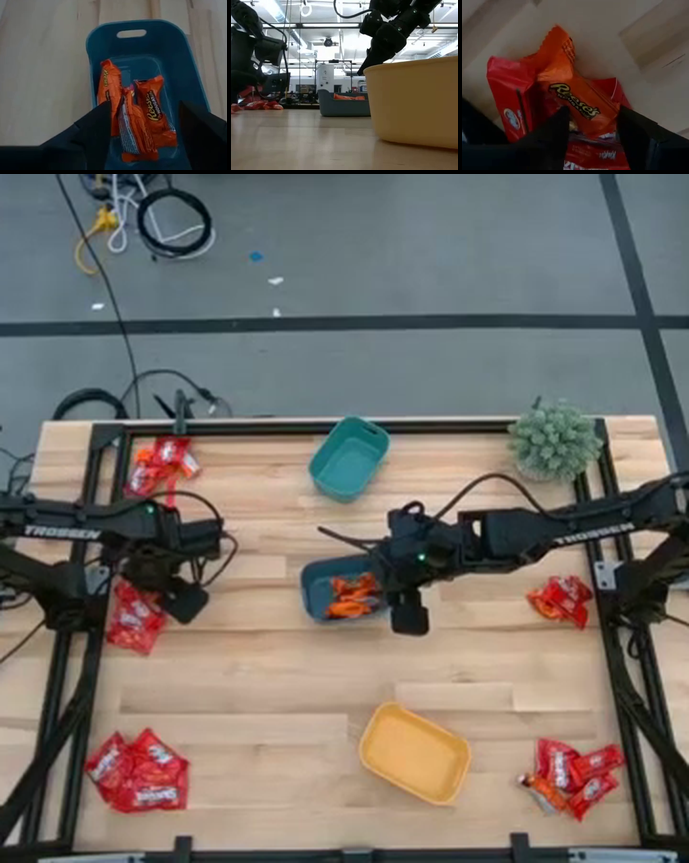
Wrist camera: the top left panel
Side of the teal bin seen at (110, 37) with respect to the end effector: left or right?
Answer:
left
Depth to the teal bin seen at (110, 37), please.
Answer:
205 mm
